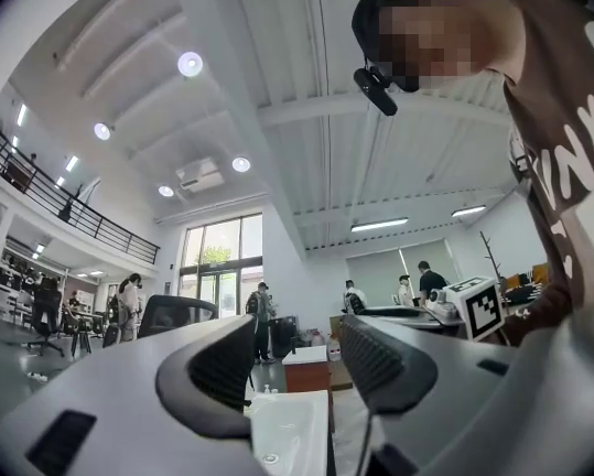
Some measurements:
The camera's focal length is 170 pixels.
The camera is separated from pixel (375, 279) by 166.8 inches.
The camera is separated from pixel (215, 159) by 177.5 inches.
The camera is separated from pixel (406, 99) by 44.7 inches.
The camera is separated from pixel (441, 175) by 89.4 inches.
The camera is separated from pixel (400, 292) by 156.4 inches.
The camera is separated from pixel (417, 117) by 54.0 inches.
